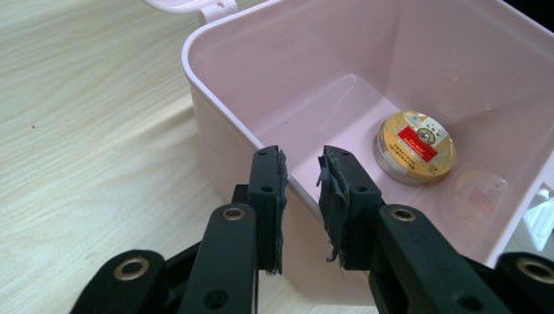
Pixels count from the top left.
**Question:** At what distance from the camera does the point at <307, 152> appear? Report lengths in inches.
**Answer:** about 10.2 inches

**Question:** How much more distant than the point at <435, 170> is the point at <379, 100>? Report lengths in inches.
**Answer:** about 2.5 inches

**Question:** What's the camera's distance to the point at <93, 20>? Report lengths in inches.
**Answer:** about 11.7 inches

